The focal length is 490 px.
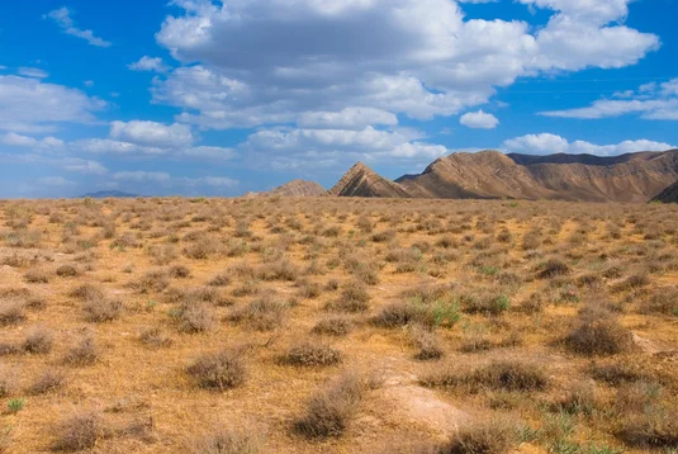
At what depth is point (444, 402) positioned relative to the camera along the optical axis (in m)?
6.34

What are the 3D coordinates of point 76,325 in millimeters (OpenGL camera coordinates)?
(-4961, -1860, -9254)

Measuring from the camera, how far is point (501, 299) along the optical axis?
10496 millimetres

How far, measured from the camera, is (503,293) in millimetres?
11142

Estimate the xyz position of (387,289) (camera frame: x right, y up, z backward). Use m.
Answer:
(1.21, -1.59, -12.53)

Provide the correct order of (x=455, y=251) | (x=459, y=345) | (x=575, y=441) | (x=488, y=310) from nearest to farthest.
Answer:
(x=575, y=441)
(x=459, y=345)
(x=488, y=310)
(x=455, y=251)

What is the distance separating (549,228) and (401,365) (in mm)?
19191

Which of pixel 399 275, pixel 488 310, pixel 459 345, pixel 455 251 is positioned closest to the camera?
pixel 459 345

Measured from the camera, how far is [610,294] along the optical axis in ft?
38.5

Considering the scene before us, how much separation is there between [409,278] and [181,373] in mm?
7947

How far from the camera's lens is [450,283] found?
12625 mm

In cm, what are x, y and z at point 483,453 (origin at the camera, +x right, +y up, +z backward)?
(143, -225, -494)

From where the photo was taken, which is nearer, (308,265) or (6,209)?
(308,265)

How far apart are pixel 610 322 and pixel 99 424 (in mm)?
7768

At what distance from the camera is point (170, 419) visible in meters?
5.88

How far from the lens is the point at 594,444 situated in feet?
17.0

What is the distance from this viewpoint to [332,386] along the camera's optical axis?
6235 millimetres

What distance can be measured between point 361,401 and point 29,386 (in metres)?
4.52

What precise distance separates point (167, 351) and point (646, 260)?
14375 millimetres

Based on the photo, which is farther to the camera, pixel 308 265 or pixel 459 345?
pixel 308 265

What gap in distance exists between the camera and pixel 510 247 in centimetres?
1904

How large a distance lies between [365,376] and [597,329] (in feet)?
13.4

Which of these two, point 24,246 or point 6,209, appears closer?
point 24,246
